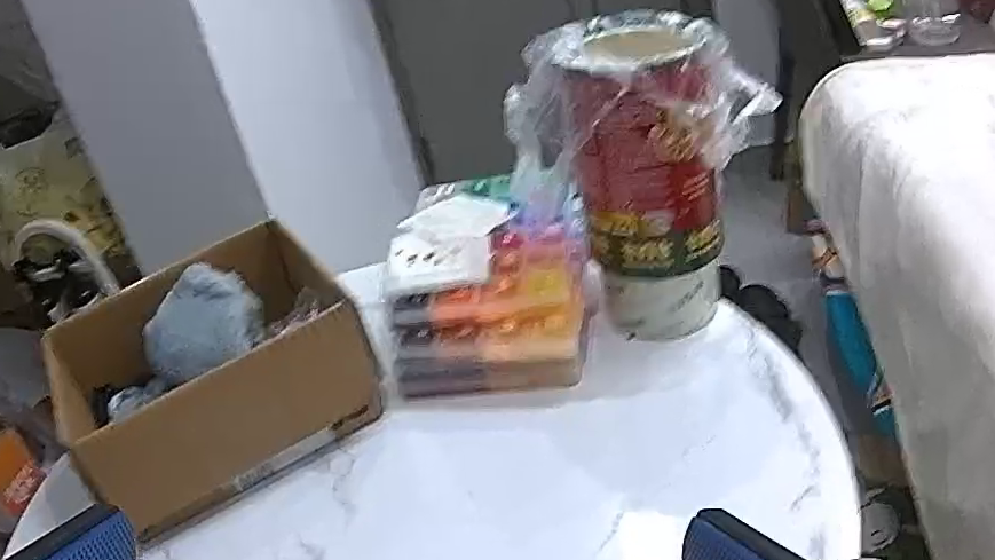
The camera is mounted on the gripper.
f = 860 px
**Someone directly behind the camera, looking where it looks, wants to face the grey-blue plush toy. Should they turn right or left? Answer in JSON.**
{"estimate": "left"}

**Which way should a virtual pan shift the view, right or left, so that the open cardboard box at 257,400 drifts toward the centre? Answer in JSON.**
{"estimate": "left"}

